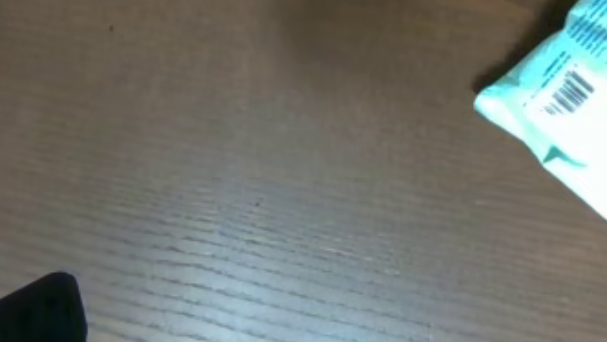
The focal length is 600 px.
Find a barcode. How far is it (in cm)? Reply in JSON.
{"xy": [575, 90], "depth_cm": 24.0}
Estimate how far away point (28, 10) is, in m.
0.26
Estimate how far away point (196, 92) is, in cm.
25.9
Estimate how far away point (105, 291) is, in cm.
25.7
